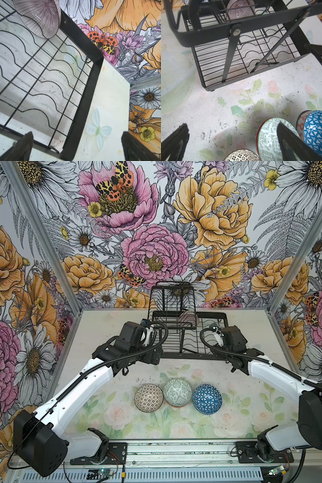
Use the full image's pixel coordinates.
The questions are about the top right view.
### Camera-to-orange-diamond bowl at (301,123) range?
The distance between the lens and the orange-diamond bowl at (301,123) is 0.272m.

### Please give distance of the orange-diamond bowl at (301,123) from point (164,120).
As the crow flies, the orange-diamond bowl at (301,123) to point (164,120) is 0.390m.

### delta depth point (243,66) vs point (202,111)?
The front-to-back separation from point (202,111) back to point (243,66) is 0.072m.

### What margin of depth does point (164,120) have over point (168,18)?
The depth gap between point (168,18) and the farther point (164,120) is 0.181m.

